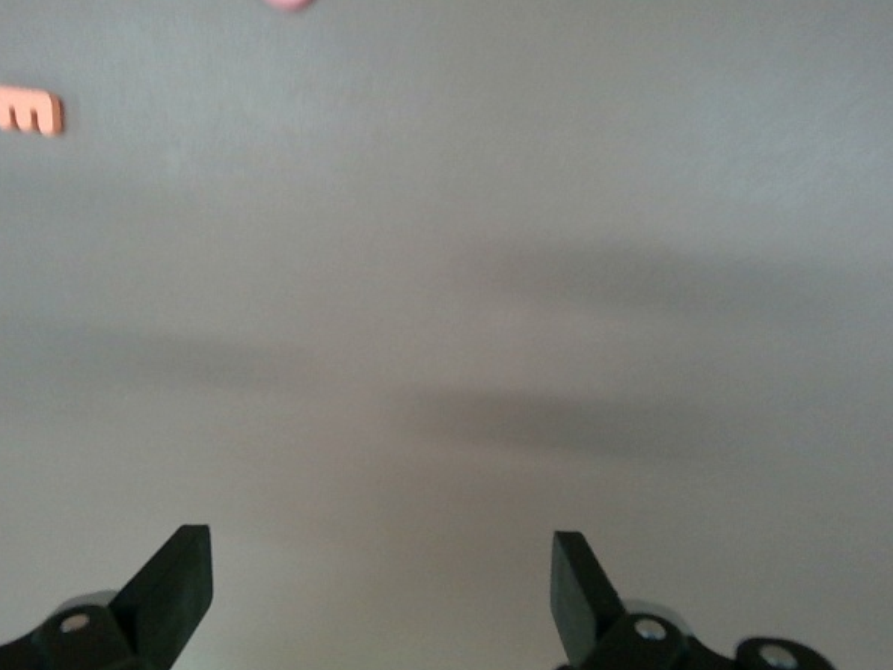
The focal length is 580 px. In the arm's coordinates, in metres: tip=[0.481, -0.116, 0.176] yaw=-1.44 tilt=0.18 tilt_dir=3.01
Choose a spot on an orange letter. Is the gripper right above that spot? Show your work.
Orange letter: pixel (29, 111)
Spot straight below the gripper: (415, 365)
Error right in the picture ≈ -0.204 m
Error up in the picture ≈ 0.145 m
Picture right, in the arm's axes = (cos(yaw), sin(yaw)) = (cos(-1.44), sin(-1.44)) = (0.130, -0.991)
Picture up, in the arm's axes = (-sin(yaw), cos(yaw)) = (0.991, 0.130)
Move = error right × picture right + error up × picture up = -0.204 × (0.130, -0.991) + 0.145 × (0.991, 0.130) = (0.117, 0.221) m
New position = tip + move = (0.481, -0.116) + (0.117, 0.221) = (0.598, 0.105) m
Length of the move = √(0.117² + 0.221²) = 0.250 m
Lined up (within 0.02 m)? 0.250 ≥ 0.02, so no
